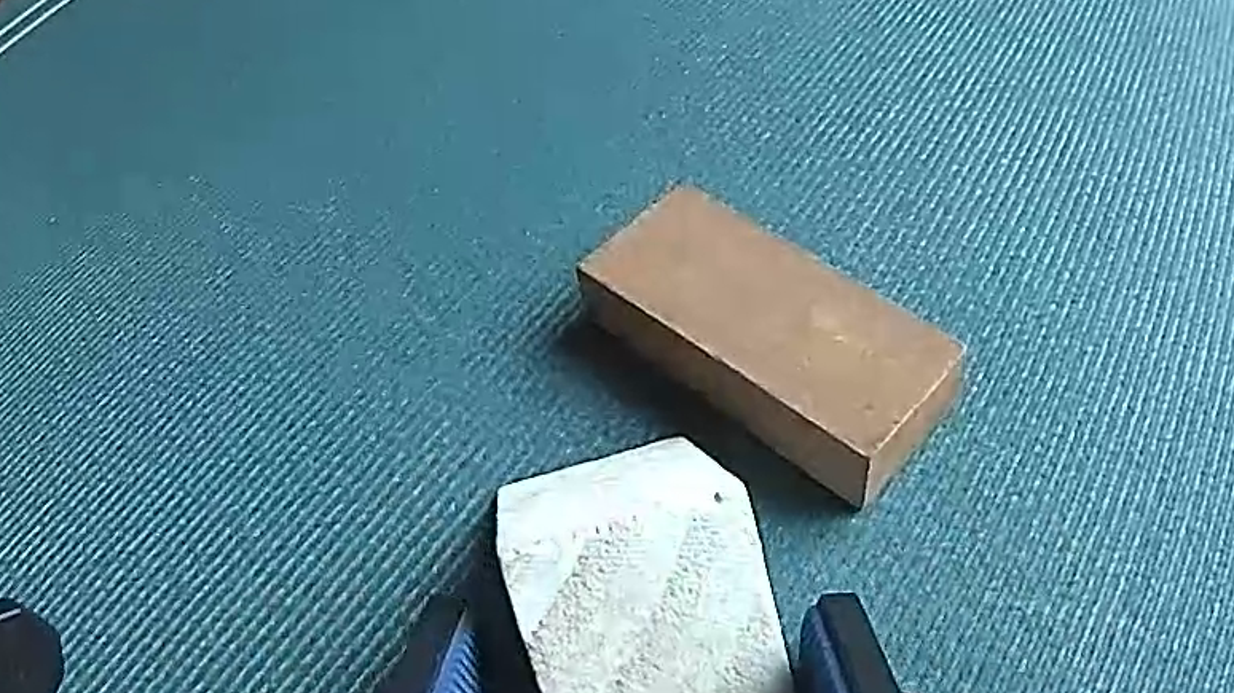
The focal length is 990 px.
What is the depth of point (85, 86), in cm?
24.5
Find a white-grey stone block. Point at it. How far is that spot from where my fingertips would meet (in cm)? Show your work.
Where the fingertips would meet: at (661, 637), depth ≈ 12.9 cm
White-grey stone block: at (632, 556), depth ≈ 10.8 cm
Forward = object depth − fingertip depth = 10.8 − 12.9 = -2.1 cm
Right of the fingertips ≈ -0.3 cm
Down from the fingertips ≈ -1.5 cm
Total distance = √(forward² + right² + down²) = √((-2.1)² + (-0.3)² + (-1.5)²) = 2.6 cm
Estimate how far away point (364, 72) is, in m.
0.231
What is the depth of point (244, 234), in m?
0.193
